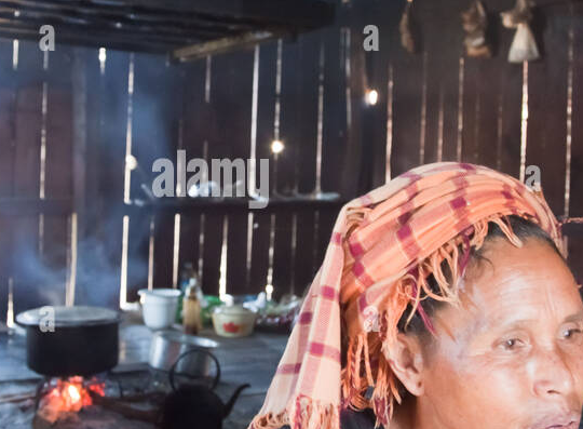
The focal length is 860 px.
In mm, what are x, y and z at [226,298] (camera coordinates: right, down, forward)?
(-688, 879, 8960)

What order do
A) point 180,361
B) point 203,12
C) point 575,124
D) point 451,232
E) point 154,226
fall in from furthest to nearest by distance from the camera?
point 154,226
point 575,124
point 180,361
point 203,12
point 451,232

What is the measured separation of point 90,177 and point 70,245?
0.74m

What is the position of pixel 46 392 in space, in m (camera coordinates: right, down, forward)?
(-1.60, 1.16, 5.50)

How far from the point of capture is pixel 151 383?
20.6 feet

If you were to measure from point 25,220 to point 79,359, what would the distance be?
349 cm

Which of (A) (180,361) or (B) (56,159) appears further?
(B) (56,159)

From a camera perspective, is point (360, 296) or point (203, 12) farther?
point (203, 12)

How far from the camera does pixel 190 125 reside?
9417 millimetres

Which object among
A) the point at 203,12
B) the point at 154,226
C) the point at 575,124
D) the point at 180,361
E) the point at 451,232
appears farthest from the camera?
the point at 154,226

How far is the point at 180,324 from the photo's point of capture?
8524 mm

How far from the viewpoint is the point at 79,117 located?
28.3 feet

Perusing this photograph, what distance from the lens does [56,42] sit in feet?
17.7

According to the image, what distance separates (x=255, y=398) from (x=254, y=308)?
2.60 m

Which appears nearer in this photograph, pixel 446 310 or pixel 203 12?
pixel 446 310

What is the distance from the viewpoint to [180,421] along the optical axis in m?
5.06

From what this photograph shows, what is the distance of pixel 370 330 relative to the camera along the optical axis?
74.4 inches

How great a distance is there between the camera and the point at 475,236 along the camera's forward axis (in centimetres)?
178

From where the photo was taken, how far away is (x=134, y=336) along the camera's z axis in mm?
8001

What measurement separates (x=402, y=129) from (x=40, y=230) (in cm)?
407

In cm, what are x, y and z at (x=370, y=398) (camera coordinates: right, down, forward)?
(18, 43, 202)

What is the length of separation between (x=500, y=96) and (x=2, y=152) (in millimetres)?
4847

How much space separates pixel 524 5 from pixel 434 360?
6680 mm
